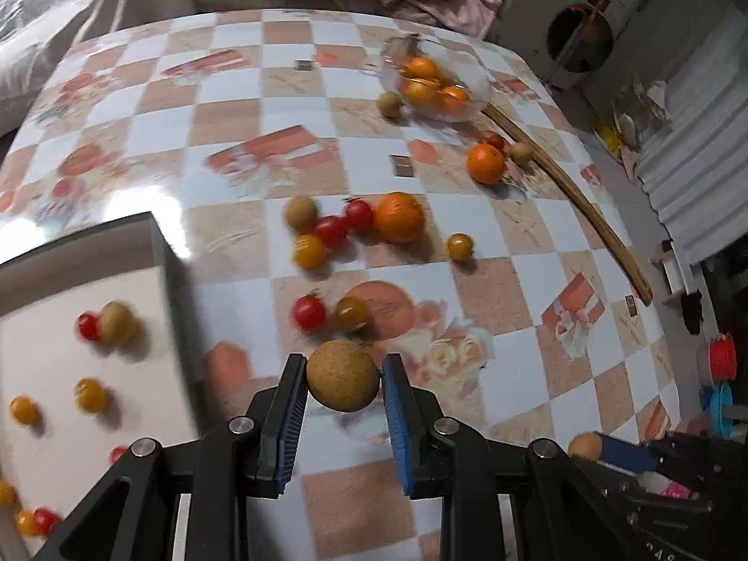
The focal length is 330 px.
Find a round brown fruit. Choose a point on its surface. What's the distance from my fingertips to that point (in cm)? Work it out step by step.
Where the fingertips would meet: pixel (344, 364), depth ≈ 13.1 cm
Round brown fruit: pixel (302, 212), depth ≈ 21.3 cm
Forward = object depth − fingertip depth = 21.3 − 13.1 = 8.2 cm
Right of the fingertips ≈ -2.8 cm
Down from the fingertips ≈ -7.9 cm
Straight-line distance = √(forward² + right² + down²) = √(8.2² + (-2.8)² + (-7.9)²) = 11.7 cm
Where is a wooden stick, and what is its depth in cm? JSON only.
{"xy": [615, 245], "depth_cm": 28.6}
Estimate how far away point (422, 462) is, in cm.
7.1
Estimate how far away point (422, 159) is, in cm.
28.3
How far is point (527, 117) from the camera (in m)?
0.363
